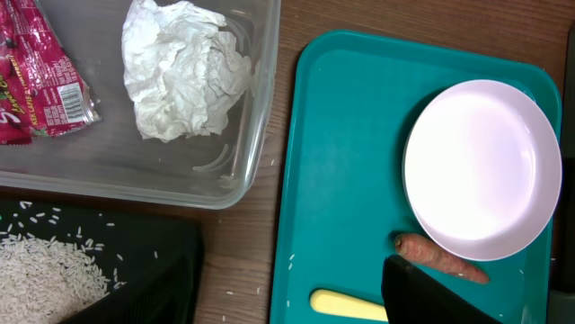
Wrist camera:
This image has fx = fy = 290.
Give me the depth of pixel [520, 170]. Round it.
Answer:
13 inches.
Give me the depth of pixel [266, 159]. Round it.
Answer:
11 inches.
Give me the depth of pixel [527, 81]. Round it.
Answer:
13 inches.
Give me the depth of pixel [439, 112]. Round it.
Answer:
12 inches.
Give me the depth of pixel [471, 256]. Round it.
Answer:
12 inches.
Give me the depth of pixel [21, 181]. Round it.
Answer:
6 inches.
